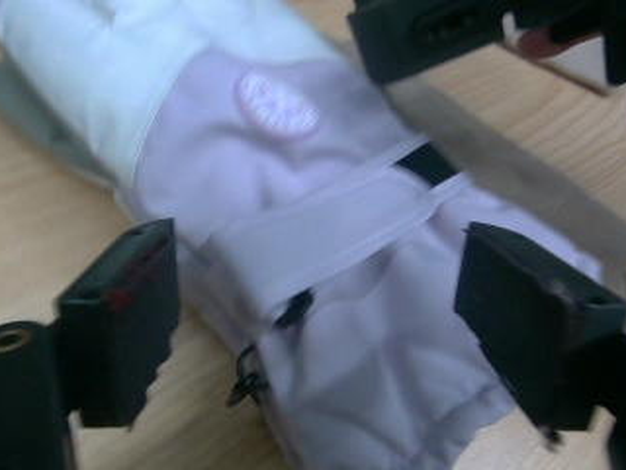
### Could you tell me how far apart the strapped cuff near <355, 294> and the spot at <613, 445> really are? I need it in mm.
Approximately 66 millimeters

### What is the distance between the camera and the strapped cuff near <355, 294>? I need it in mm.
Approximately 122 millimeters

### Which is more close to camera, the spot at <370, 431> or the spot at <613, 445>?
The spot at <613, 445>

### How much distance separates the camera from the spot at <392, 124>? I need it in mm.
Approximately 161 millimeters

